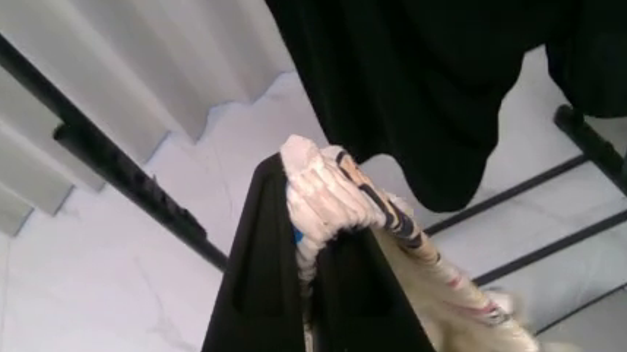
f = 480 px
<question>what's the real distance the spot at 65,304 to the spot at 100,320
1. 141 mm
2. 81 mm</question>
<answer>1.</answer>
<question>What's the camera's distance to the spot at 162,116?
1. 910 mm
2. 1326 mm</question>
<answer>2.</answer>
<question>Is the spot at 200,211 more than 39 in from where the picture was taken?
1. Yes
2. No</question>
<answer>1.</answer>
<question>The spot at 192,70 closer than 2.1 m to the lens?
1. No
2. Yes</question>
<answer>2.</answer>
